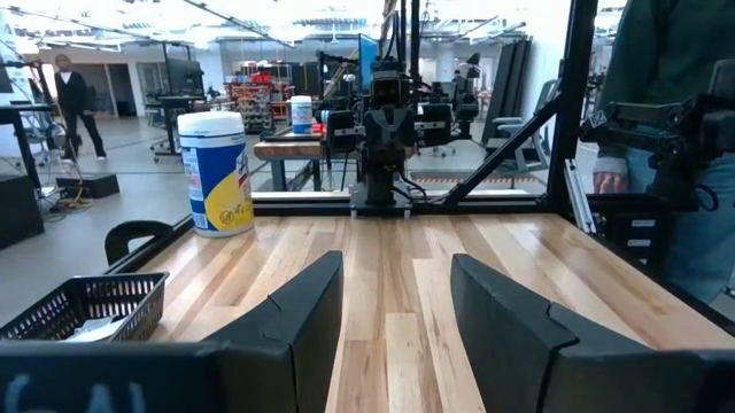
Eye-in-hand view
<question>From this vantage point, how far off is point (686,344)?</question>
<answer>About 37.3 cm from the camera.</answer>
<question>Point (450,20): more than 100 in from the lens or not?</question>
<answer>Yes</answer>
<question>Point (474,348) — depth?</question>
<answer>Estimated at 9.0 cm.</answer>
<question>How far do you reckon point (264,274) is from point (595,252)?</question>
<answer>Looks like 50.6 cm.</answer>
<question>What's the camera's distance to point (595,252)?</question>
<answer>Roughly 57.8 cm.</answer>
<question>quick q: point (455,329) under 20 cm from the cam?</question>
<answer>No</answer>
